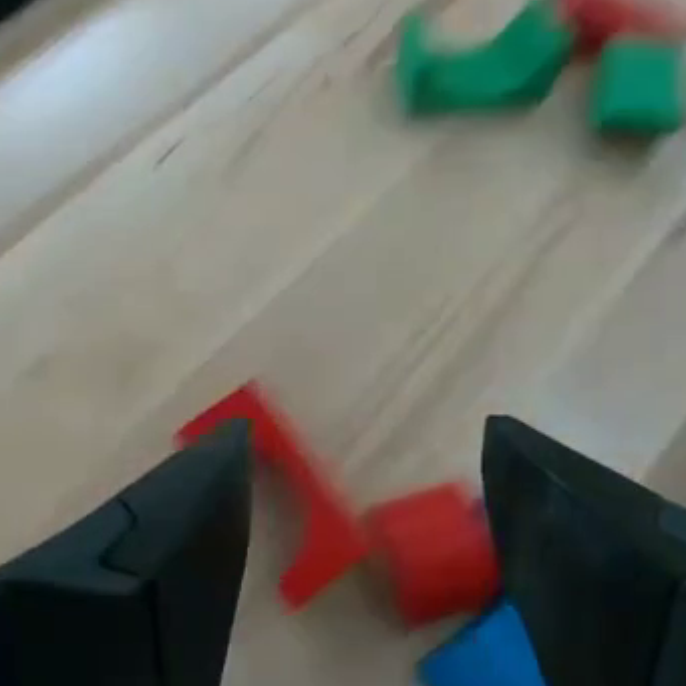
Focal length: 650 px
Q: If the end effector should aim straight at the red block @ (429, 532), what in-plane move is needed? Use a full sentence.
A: To face the red block @ (429, 532) head-on, the hand should translate 2.2 centimeters right and 6.2 centimeters down.
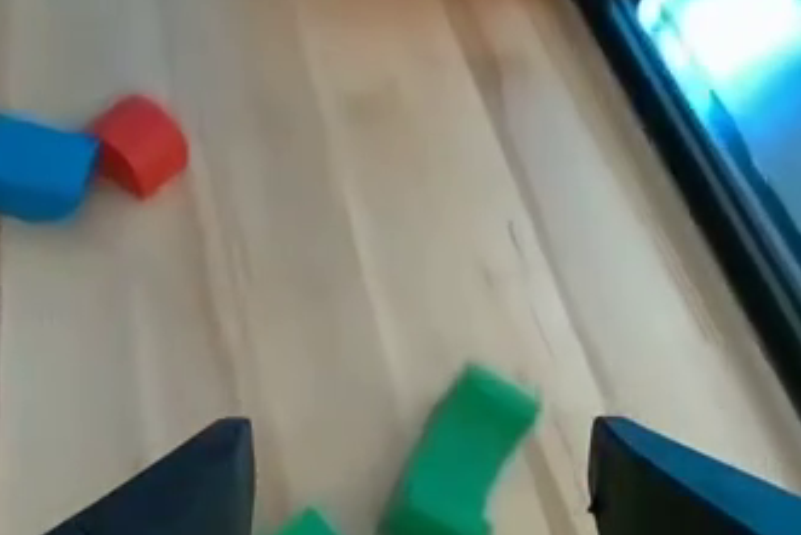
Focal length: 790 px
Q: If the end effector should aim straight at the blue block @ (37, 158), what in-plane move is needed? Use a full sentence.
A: To face the blue block @ (37, 158) head-on, the hand should translate 12.2 centimeters left and 1.1 centimeters up.
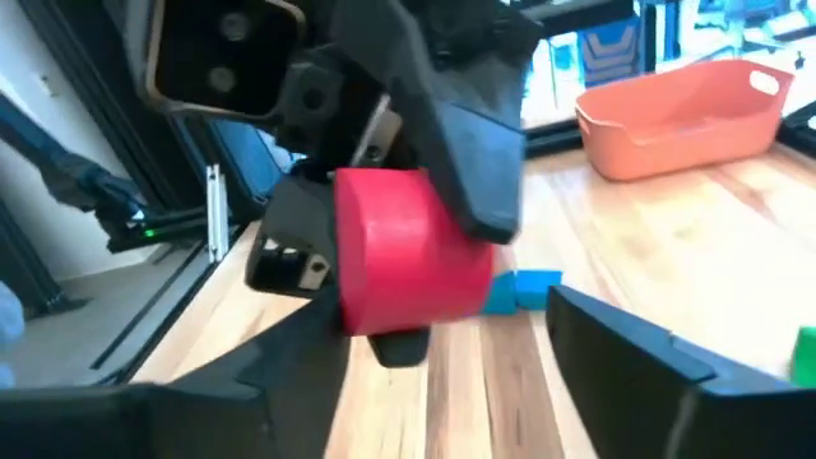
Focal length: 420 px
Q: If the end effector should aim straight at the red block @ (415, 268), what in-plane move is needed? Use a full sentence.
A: To face the red block @ (415, 268) head-on, the hand should translate 1.1 centimeters left and 1.9 centimeters up.
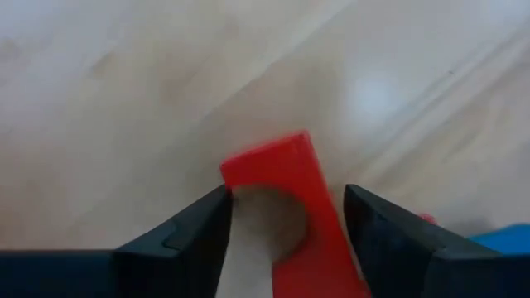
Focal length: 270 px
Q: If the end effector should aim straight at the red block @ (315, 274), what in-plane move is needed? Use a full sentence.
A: To face the red block @ (315, 274) head-on, the hand should translate 1.0 centimeters right and 2.9 centimeters down.
